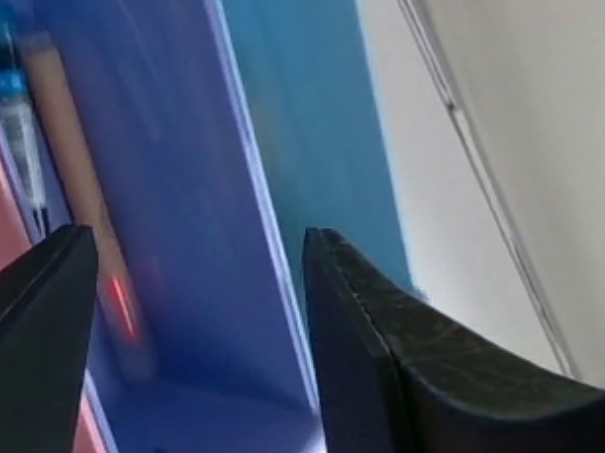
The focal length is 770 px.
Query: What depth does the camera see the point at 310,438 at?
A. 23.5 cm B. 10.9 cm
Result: A. 23.5 cm
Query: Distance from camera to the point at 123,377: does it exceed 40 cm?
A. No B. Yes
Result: A. No
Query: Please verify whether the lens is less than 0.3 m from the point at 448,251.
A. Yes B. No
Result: B. No
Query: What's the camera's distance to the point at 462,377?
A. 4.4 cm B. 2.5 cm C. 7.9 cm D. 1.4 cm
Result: C. 7.9 cm
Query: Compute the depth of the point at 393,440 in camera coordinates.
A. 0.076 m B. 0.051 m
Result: A. 0.076 m
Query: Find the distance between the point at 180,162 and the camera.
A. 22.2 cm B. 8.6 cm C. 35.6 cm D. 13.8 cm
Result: A. 22.2 cm
